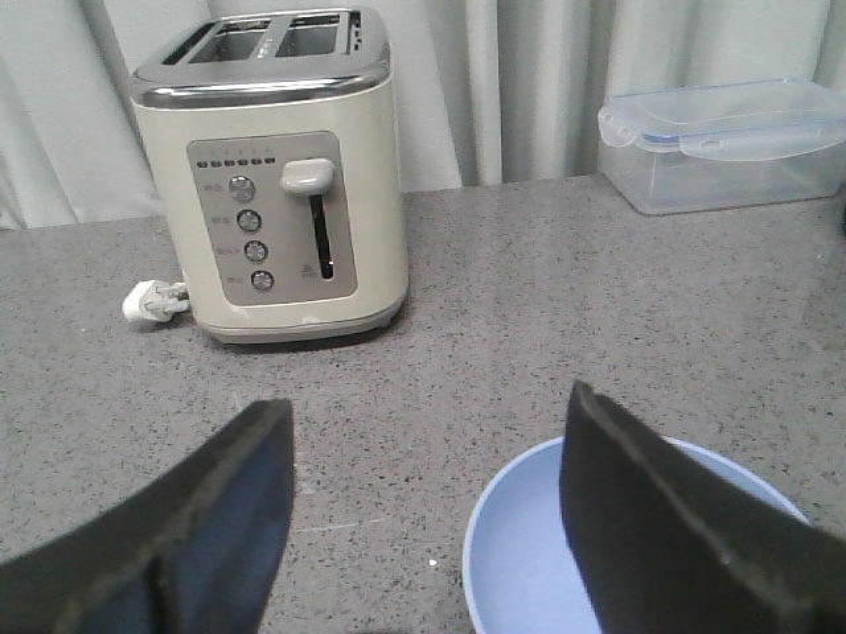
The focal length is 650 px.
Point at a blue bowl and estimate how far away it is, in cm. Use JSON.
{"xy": [524, 588], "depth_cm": 27.4}
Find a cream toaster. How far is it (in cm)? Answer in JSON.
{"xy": [266, 111], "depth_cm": 34.9}
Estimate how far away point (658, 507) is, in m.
0.082
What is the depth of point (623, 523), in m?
0.091
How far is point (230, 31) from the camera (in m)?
0.511
